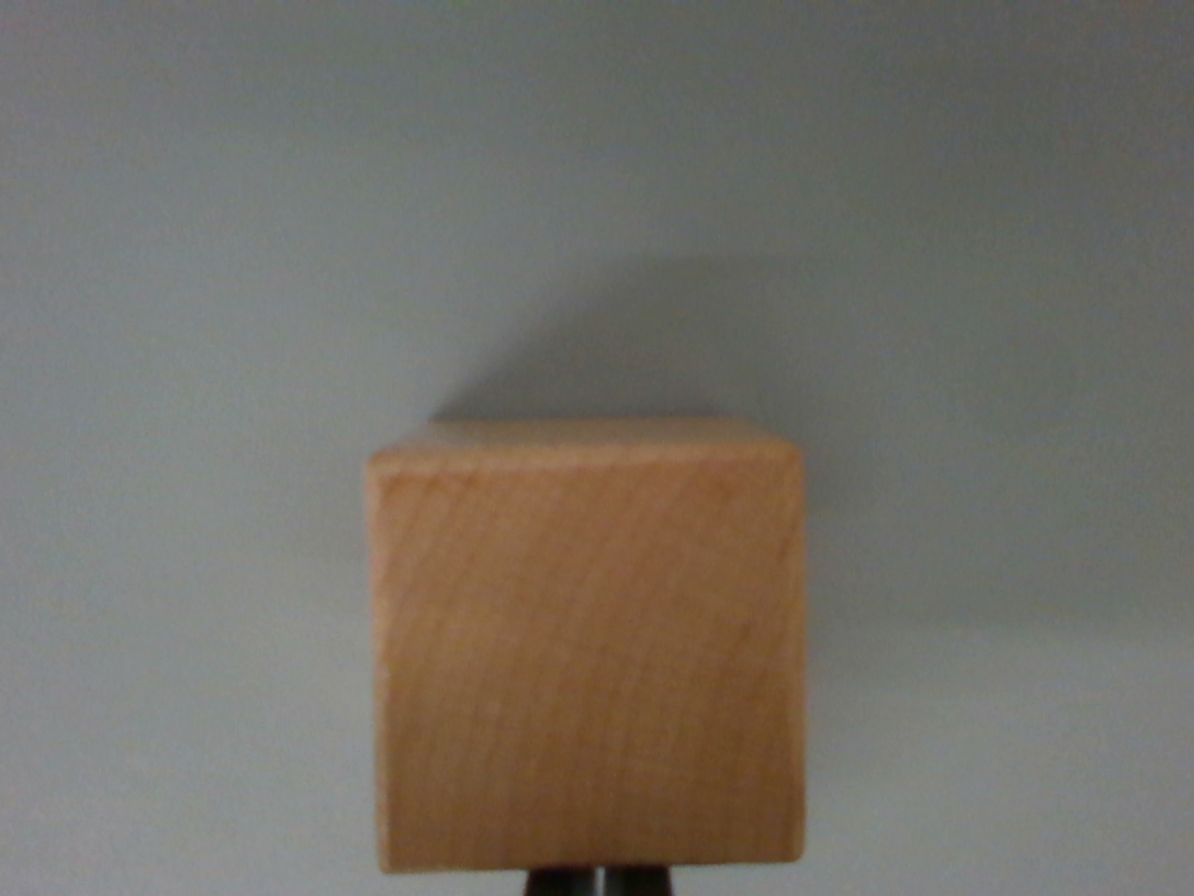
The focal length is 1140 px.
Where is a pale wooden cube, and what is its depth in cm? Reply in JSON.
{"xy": [590, 579], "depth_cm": 11.4}
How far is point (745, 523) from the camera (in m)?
0.114
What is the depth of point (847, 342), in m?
0.152
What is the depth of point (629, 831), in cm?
11.8
